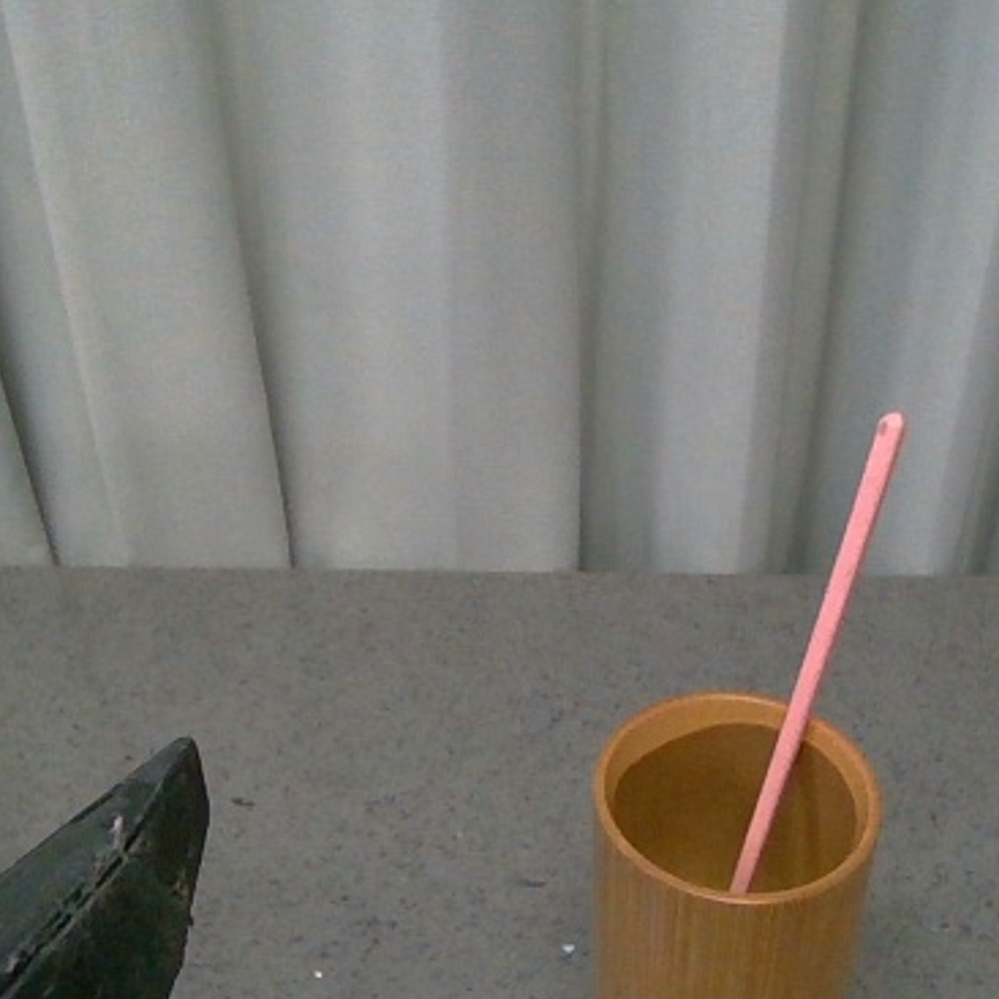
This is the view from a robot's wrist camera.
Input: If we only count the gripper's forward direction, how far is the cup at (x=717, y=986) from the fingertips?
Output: 11.4 centimetres more.
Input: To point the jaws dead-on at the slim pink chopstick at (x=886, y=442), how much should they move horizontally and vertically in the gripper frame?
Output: Shift 8.0 centimetres to the right and 5.0 centimetres down.
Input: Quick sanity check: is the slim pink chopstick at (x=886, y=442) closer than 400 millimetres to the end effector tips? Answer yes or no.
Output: yes
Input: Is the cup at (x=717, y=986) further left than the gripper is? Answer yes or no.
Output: no
